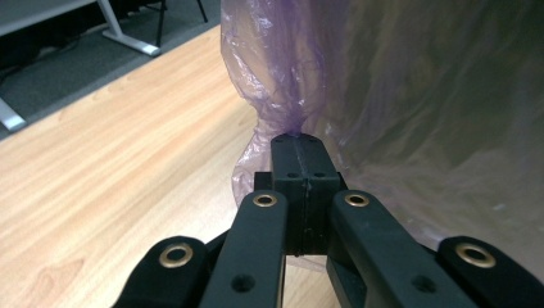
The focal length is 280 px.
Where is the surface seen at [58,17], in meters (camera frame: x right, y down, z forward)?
(-1.281, -0.821, 1.656)

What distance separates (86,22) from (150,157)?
207.0cm

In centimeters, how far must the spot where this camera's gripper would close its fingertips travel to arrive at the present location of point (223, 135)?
17.6

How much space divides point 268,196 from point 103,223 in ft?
0.639

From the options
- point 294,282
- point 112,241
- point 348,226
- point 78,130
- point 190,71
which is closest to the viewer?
point 348,226

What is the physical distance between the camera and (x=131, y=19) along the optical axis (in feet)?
6.419

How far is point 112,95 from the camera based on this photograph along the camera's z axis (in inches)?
12.85

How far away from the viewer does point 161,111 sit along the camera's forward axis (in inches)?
12.03

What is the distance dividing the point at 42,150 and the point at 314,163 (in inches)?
11.62

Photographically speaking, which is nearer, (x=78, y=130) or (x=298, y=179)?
(x=298, y=179)

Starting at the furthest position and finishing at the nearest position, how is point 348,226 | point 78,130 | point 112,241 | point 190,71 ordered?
point 190,71
point 78,130
point 112,241
point 348,226

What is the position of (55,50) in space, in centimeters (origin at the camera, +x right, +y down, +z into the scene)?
(-134.0, -64.2, 171.0)

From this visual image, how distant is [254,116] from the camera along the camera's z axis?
0.297 meters

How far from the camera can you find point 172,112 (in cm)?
30.4

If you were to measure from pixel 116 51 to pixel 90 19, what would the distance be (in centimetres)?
36.7

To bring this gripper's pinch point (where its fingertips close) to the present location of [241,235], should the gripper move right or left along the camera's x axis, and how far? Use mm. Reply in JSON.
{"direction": "left", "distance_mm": 16}

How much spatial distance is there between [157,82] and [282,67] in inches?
10.49

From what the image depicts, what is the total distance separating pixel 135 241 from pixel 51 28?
205.3 cm

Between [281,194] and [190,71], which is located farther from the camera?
[190,71]

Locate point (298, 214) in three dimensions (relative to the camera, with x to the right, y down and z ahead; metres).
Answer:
(0.008, 0.019, 0.087)

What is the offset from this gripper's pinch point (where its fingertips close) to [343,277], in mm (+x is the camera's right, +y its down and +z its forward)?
(10, 26, -38)

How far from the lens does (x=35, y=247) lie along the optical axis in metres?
0.204

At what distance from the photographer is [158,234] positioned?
20.9 cm

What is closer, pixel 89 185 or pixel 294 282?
pixel 294 282

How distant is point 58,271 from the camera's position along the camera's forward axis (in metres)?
0.192

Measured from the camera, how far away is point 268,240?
61 mm

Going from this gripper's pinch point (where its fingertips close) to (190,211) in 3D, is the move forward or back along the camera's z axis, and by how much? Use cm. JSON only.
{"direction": "forward", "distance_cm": 10.8}
